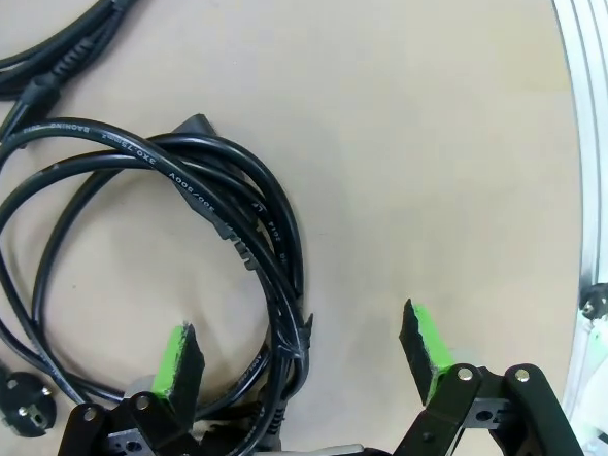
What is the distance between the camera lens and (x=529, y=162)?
14.9 centimetres

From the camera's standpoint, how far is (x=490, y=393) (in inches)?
3.50

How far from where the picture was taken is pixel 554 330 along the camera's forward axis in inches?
6.76

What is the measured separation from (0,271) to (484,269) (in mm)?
234

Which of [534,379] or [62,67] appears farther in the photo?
[62,67]

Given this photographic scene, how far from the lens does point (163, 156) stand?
113 millimetres

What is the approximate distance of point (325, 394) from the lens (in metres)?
0.171

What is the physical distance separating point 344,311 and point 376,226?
0.040 meters

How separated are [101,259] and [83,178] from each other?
3.7 cm

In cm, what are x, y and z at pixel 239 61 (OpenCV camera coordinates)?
(-2.5, -6.5, 13.5)

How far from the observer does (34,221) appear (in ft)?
0.473

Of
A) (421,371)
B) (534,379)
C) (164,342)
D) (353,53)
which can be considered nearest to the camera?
(534,379)

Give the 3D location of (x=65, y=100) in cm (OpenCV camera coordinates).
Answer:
(-10.3, -5.5, 13.3)

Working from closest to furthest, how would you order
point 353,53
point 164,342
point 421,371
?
point 421,371
point 353,53
point 164,342

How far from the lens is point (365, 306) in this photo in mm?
161

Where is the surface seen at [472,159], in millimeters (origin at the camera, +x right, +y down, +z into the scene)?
(72, -30, 148)

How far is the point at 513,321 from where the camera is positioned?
0.168 m

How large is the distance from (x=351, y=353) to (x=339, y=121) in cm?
10.3

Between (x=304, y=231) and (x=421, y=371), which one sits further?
(x=304, y=231)

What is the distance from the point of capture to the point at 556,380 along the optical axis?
181 millimetres

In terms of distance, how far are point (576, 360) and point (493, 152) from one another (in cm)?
38.4

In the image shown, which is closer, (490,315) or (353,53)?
(353,53)
